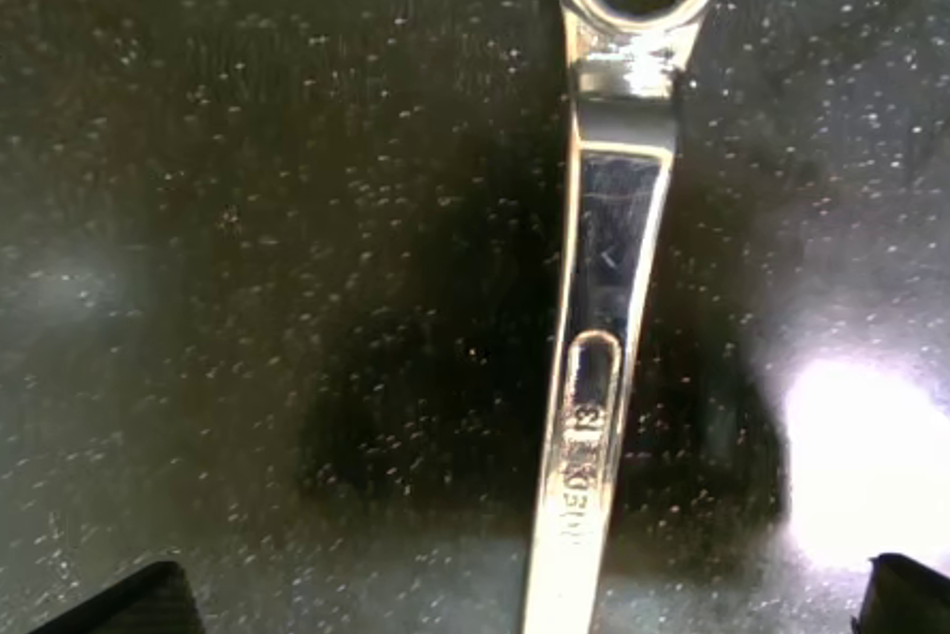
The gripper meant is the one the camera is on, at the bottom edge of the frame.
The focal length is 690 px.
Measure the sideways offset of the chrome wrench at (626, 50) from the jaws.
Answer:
right: 1.4 centimetres
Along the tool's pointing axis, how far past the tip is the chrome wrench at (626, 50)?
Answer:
approximately 4.1 centimetres
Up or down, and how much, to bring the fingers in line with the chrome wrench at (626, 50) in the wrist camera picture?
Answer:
up: 6.9 centimetres
